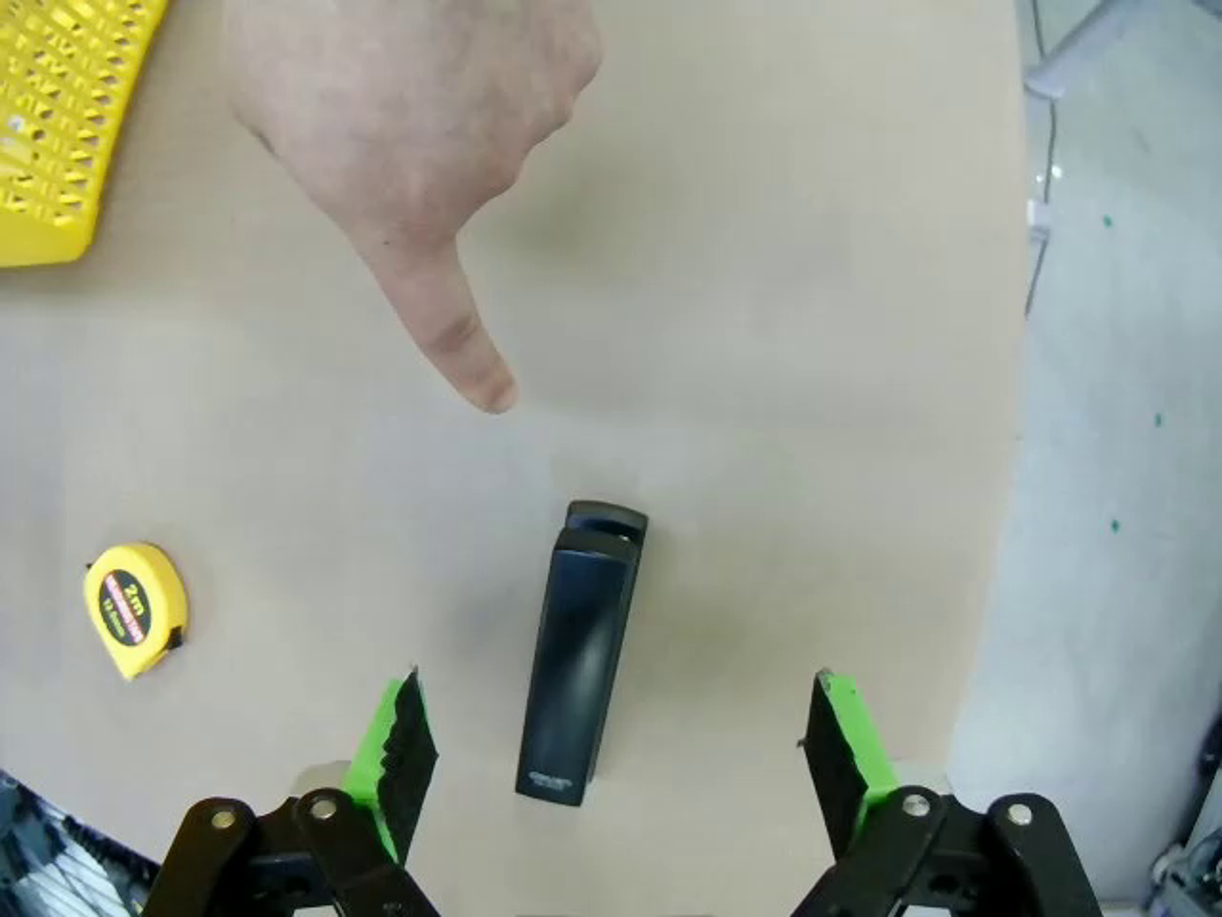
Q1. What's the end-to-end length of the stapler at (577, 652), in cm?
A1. 12.1 cm.

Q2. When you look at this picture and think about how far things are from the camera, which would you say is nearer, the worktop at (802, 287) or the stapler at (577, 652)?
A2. The stapler.

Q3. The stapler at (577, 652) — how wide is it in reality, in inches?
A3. 1.1 in.

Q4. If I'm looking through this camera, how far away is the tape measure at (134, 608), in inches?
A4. 11.0 in.

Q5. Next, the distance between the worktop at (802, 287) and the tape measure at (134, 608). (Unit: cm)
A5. 34.3 cm.

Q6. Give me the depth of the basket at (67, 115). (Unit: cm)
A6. 23.3 cm.

